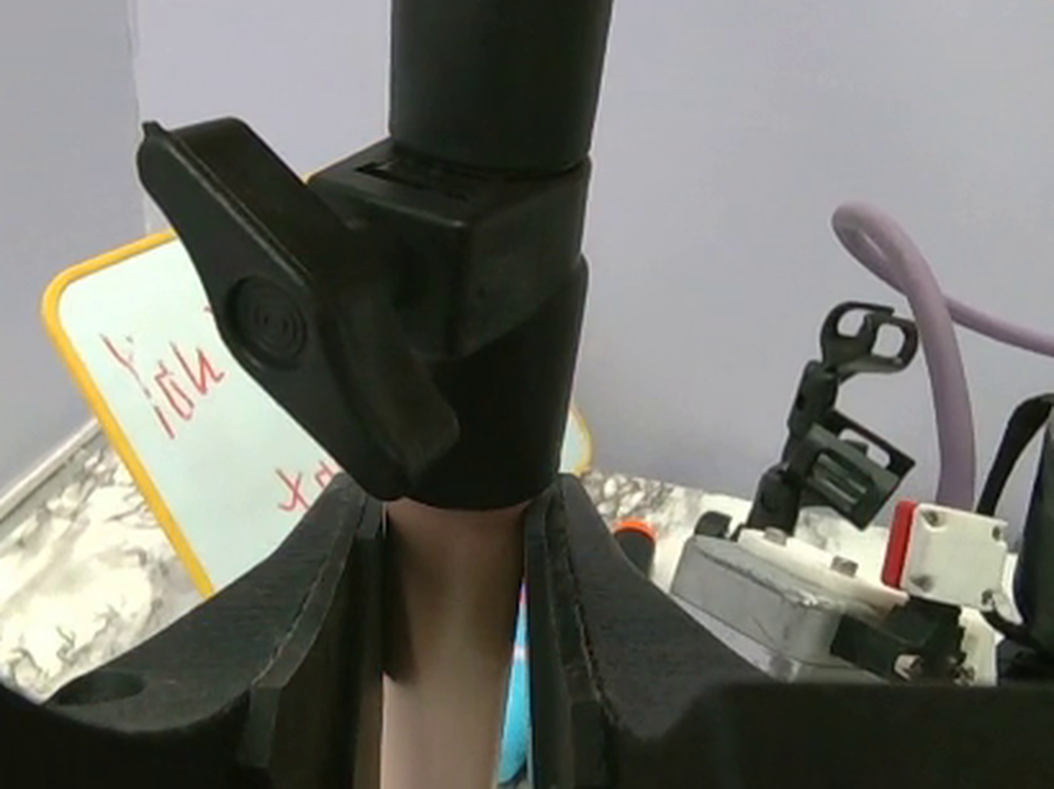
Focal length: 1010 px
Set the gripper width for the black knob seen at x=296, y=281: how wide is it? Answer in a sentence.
I'd say 16 mm.

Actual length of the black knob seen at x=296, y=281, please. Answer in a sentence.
I'd say 38 mm.

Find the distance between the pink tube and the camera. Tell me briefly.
Approximately 122 mm.

